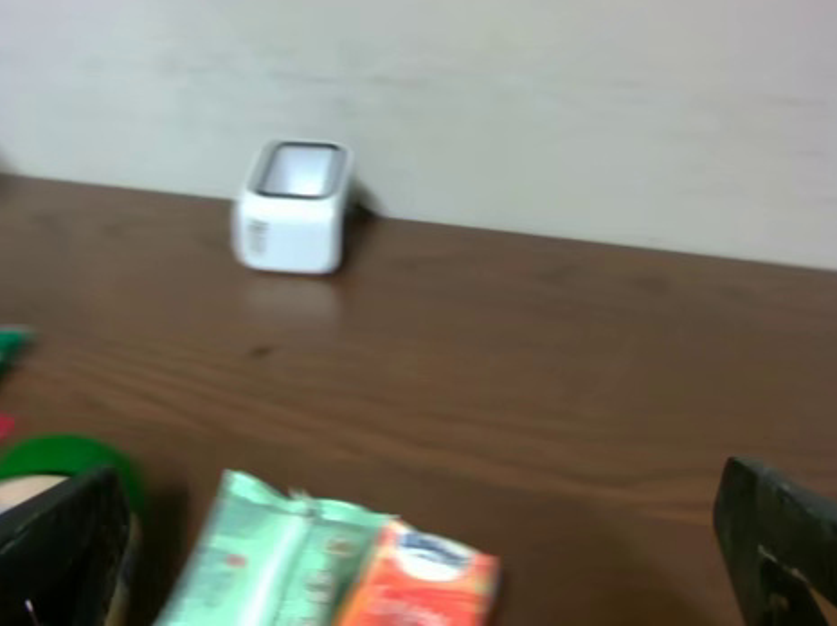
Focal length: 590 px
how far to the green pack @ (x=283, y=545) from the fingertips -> 6.9 in
